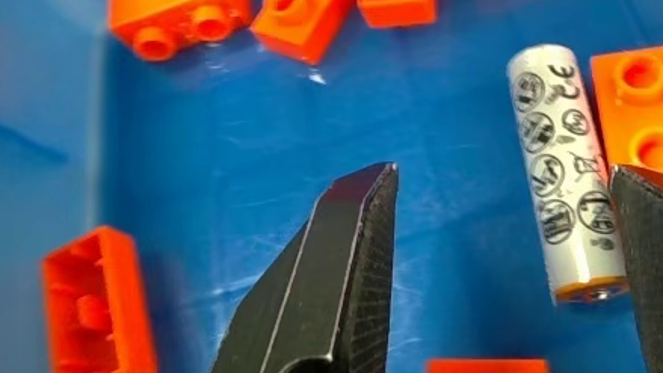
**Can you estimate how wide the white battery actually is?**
roughly 1.5 cm

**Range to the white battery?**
roughly 11.4 cm

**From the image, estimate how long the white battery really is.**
roughly 5.3 cm

